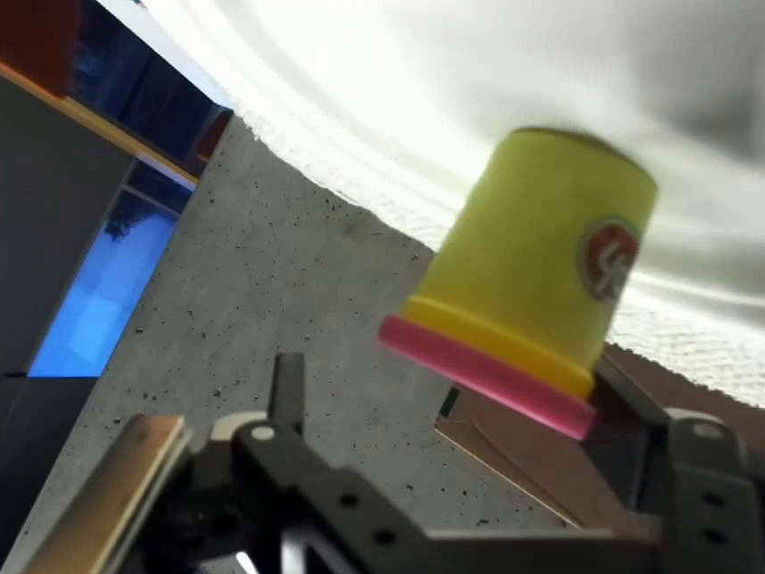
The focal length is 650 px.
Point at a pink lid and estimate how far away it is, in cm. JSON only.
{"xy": [487, 377], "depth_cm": 12.4}
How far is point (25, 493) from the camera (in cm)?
300.2
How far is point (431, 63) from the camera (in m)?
0.138
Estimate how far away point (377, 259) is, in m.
0.842
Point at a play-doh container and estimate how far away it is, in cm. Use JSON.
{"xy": [528, 258], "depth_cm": 12.9}
